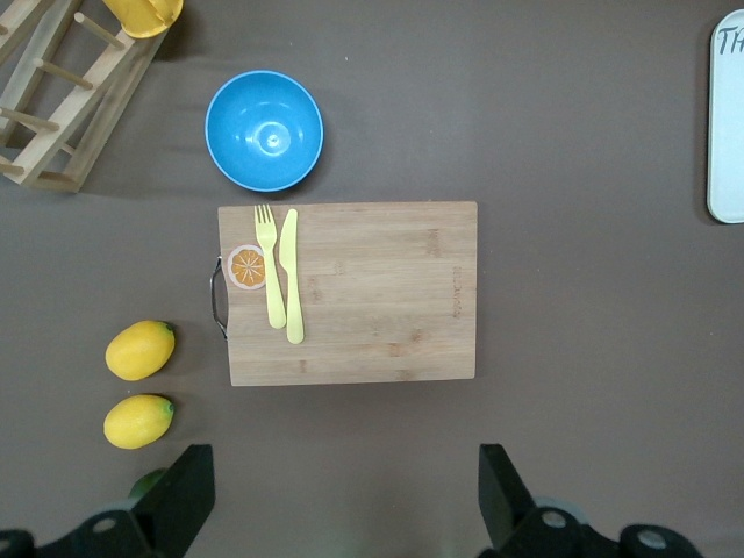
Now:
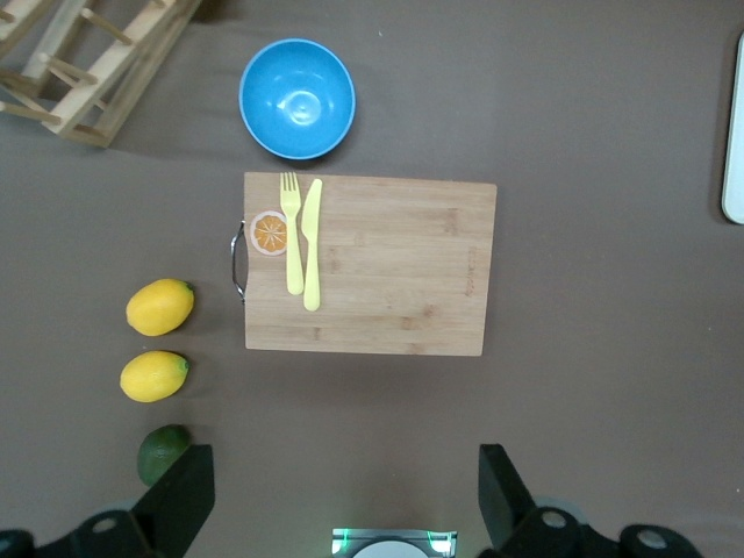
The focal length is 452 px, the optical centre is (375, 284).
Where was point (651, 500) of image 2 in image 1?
[666, 516]
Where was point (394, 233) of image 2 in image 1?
[375, 258]
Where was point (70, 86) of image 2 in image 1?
[35, 134]
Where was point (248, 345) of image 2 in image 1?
[233, 383]
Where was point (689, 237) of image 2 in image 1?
[681, 241]
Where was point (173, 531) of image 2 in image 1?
on the gripper
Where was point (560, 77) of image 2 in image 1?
[534, 88]
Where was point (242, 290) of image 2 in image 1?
[224, 326]
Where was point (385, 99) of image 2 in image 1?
[356, 123]
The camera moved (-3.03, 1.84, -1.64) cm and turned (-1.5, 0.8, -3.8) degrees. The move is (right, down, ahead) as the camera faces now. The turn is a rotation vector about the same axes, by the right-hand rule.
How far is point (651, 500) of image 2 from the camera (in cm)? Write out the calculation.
In image 1: (666, 516)
Lens distortion: small
Without the rotation = (666, 516) rotated by (1.5, -0.8, 3.8) degrees = (638, 517)
Disparity in y = 517 − 500 = 17 px
Pixels from centre = 517 − 284 = 233 px
Depth = (focal length × move down − pixels from centre × move ahead) / disparity = (452 × 1.84 − 233 × (-1.64)) / 17 = (831.68 − (-382.12)) / 17 = 1213.8 / 17 = 71.4 cm
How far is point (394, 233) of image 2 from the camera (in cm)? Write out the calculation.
In image 1: (375, 258)
Lens distortion: small
Without the rotation = (375, 258) rotated by (1.5, -0.8, 3.8) degrees = (371, 246)
Disparity in x = 371 − 394 = -23 px
Pixels from centre = 371 − 375 = -4 px
Depth = (focal length × move right − pixels from centre × move ahead) / disparity = (452 × (-3.03) − (-4) × (-1.64)) / (-23) = (-1369.56 − 6.56) / (-23) = -1376.12 / (-23) = 59.8 cm
